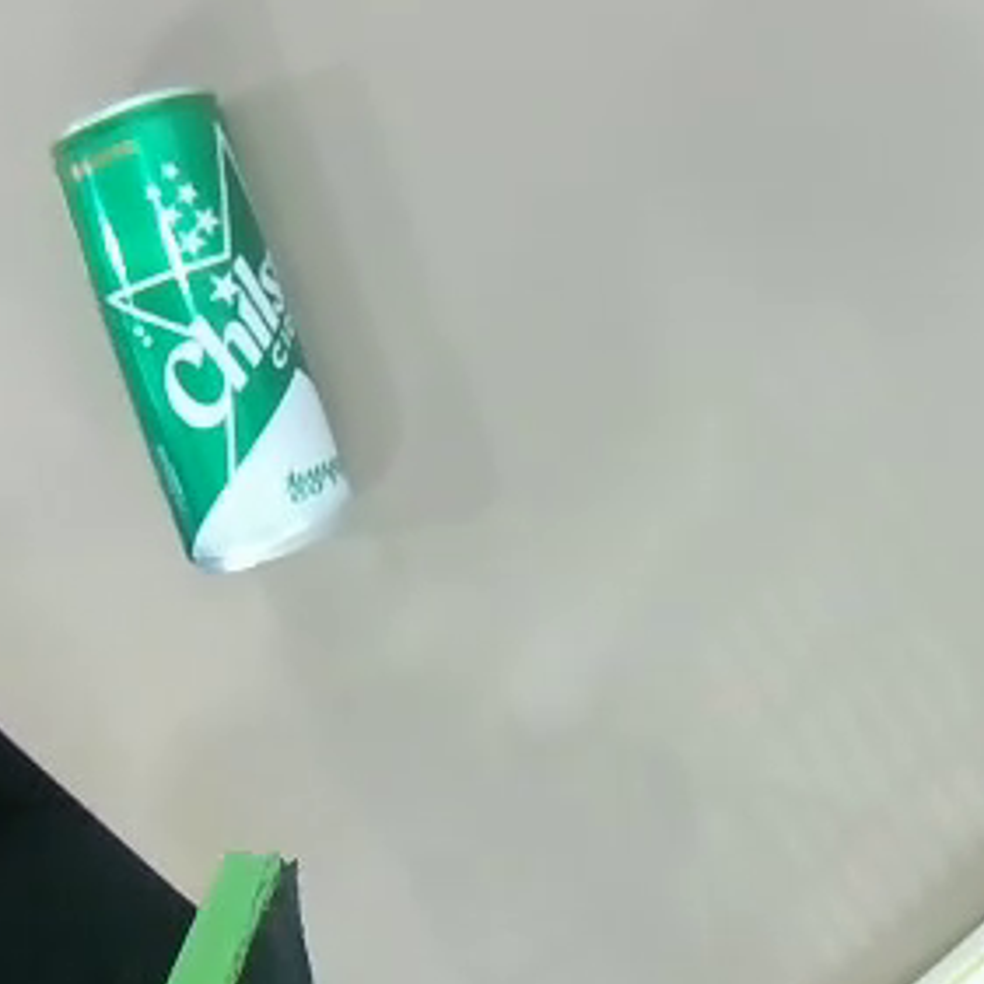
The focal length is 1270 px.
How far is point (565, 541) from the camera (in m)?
0.371
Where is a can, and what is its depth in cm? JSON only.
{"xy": [187, 288], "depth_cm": 32.7}
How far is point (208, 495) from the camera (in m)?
0.338
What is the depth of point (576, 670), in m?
0.382
